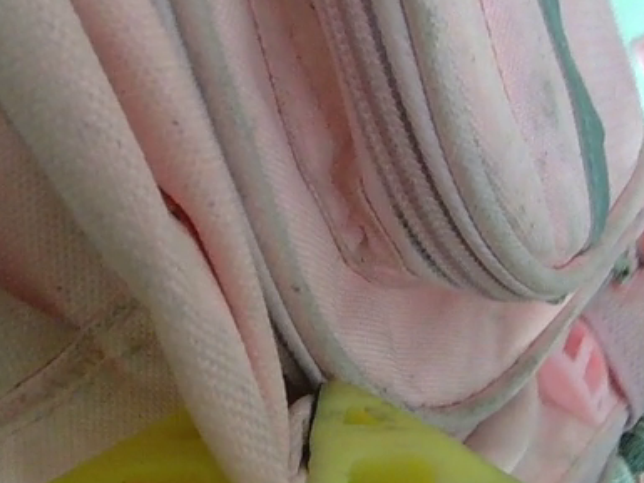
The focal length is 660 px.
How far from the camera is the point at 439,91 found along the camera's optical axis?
0.331ft

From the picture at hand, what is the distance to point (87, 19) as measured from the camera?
0.062 meters

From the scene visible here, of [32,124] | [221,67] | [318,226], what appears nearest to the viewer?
[32,124]

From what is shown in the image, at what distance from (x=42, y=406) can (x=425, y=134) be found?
6.8cm

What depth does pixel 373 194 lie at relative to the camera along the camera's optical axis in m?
0.110

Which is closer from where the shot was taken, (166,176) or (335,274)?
(166,176)

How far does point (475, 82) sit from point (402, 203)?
0.075 feet

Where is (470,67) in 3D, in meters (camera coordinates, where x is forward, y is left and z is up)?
(0.104, -0.024, 0.028)

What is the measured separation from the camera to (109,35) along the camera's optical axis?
6.3 cm

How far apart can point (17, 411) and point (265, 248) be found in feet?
0.129

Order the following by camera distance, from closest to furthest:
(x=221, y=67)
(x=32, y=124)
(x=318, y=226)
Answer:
(x=32, y=124), (x=221, y=67), (x=318, y=226)

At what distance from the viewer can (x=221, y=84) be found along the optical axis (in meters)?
0.083

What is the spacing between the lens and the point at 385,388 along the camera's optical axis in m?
0.111

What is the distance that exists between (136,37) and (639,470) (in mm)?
293

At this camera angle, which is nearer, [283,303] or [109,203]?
[109,203]

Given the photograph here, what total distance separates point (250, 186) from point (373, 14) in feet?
0.108

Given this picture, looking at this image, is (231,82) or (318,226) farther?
(318,226)

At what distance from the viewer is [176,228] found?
67 mm

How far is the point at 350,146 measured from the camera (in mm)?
107

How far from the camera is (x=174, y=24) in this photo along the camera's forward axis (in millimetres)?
79

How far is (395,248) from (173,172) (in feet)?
0.183

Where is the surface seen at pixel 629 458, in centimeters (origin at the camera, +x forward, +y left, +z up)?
(29.0, -12.8, -9.0)

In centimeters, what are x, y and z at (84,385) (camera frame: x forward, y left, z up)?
(8.7, 3.2, -1.9)
